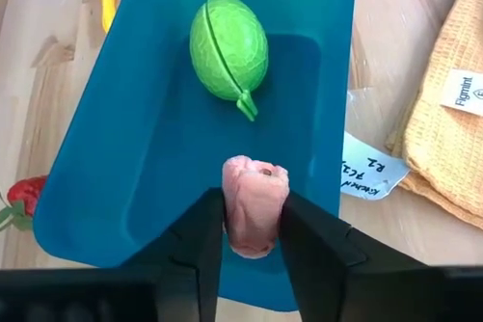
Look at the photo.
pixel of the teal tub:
(x=112, y=168)
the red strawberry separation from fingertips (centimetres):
15.0
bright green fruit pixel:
(x=228, y=45)
